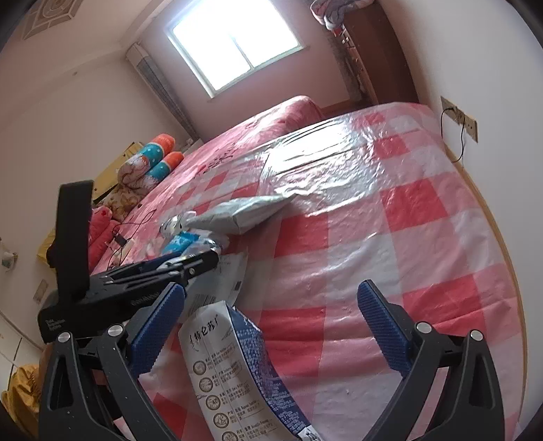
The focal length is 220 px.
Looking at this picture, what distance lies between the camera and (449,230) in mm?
127

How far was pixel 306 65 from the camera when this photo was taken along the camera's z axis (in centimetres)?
197.6

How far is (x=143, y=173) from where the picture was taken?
5.979 ft

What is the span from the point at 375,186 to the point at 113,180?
2.61 metres

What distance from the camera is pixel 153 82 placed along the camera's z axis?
2.32 metres

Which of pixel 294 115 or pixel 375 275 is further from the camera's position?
pixel 294 115

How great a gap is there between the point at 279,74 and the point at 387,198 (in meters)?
2.60

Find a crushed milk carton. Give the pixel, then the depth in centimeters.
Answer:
[232,370], 11.0 centimeters

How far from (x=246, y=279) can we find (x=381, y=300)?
15.0cm

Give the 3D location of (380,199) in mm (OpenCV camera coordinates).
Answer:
(106, -21, 191)

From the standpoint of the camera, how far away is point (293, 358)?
0.427 ft

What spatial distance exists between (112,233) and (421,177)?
200.6cm

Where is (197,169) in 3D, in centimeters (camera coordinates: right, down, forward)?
(-43.9, -30.6, 120.9)

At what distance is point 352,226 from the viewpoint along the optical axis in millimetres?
188

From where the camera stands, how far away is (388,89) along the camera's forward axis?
1099 millimetres

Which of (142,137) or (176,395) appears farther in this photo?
(142,137)

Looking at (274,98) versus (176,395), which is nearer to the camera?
(176,395)

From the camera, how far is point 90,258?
125.9cm
